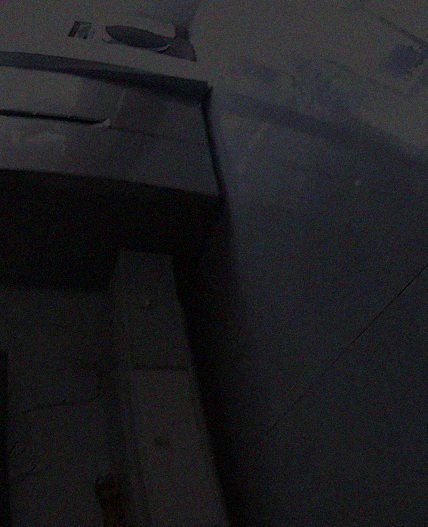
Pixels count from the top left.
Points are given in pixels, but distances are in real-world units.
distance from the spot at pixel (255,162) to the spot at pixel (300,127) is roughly 1.0 feet
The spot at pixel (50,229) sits 6.2 feet from the camera.
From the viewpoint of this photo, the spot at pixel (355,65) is 4.3 feet away.
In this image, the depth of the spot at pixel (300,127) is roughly 5.0 feet.
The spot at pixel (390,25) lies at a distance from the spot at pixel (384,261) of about 2.4 feet.
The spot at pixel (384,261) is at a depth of 3.4 feet.
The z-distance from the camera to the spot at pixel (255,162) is 5.9 feet.
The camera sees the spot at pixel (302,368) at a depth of 4.2 feet.
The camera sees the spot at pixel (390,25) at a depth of 3.9 feet.
